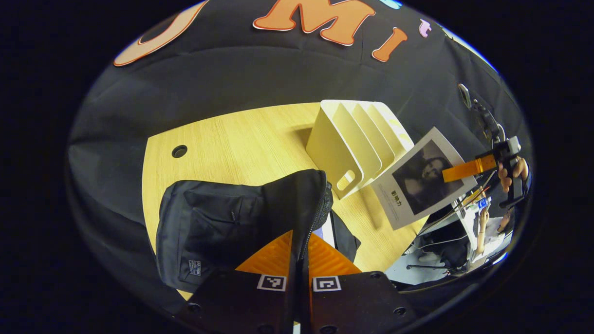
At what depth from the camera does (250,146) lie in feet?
1.492

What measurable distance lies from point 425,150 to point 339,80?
53.1 cm

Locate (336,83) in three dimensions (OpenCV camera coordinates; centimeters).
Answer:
(17.9, -43.6, 60.2)

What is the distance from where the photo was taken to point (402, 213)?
0.980 feet

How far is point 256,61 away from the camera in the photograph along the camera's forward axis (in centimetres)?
35.7

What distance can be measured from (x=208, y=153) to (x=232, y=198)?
0.721 feet

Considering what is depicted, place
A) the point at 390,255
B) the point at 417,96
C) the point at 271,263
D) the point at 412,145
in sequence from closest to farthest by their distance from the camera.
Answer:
the point at 271,263 → the point at 390,255 → the point at 412,145 → the point at 417,96

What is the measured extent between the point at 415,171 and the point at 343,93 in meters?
0.608

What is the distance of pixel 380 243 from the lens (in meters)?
0.348

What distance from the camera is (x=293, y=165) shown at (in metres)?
0.447

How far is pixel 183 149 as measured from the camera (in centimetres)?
39.5

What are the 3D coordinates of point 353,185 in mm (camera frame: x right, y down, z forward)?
(129, 48, 338)

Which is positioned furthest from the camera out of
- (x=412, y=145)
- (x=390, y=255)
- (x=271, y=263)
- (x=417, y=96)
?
(x=417, y=96)

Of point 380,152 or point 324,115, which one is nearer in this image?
point 324,115

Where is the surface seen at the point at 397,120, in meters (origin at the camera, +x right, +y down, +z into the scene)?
(0.387, -0.213, 0.490)

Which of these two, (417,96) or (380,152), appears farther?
(417,96)

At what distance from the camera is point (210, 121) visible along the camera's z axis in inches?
19.07

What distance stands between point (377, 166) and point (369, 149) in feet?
0.168

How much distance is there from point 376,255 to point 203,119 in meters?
0.753

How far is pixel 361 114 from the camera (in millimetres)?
434

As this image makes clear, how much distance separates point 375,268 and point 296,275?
397 mm

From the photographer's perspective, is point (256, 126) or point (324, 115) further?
point (256, 126)

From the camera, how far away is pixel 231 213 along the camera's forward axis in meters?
0.274
